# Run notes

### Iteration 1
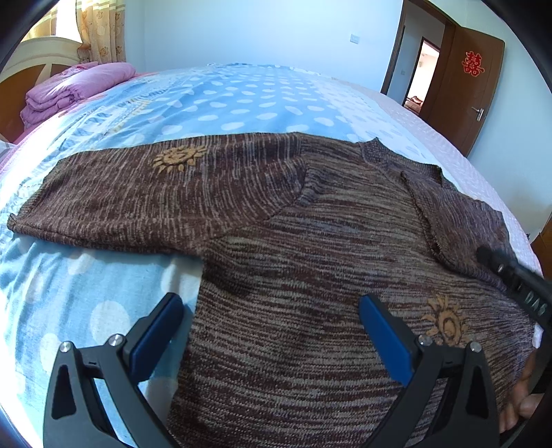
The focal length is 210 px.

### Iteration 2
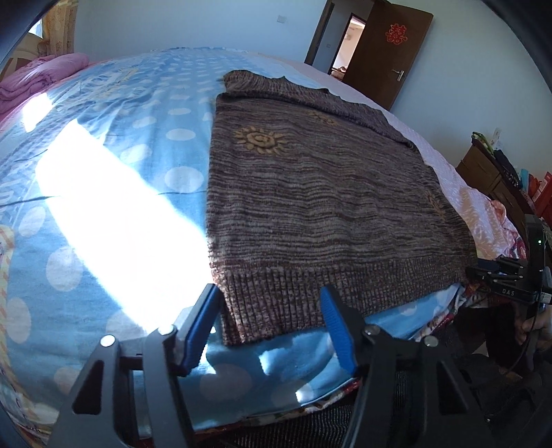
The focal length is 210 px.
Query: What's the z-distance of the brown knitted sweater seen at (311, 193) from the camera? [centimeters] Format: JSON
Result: {"value_cm": 17.1}
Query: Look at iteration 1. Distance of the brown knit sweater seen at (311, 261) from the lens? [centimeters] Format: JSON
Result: {"value_cm": 12.0}
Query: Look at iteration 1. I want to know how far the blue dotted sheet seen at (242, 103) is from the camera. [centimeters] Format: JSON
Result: {"value_cm": 32.5}
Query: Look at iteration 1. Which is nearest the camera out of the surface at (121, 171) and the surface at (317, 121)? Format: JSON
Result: {"value": "surface at (121, 171)"}
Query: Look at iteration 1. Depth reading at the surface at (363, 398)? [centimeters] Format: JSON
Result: {"value_cm": 7.2}
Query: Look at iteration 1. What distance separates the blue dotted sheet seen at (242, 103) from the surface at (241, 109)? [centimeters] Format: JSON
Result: {"value_cm": 4.4}
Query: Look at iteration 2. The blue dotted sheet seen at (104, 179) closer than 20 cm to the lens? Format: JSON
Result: {"value": true}
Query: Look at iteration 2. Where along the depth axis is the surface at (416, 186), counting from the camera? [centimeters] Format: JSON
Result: {"value_cm": 25.7}
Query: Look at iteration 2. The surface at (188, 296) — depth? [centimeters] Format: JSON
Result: {"value_cm": 10.7}
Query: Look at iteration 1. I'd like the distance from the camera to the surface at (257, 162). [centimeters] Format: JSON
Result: {"value_cm": 18.4}
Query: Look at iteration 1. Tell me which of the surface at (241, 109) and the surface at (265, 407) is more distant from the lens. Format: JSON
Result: {"value": "surface at (241, 109)"}
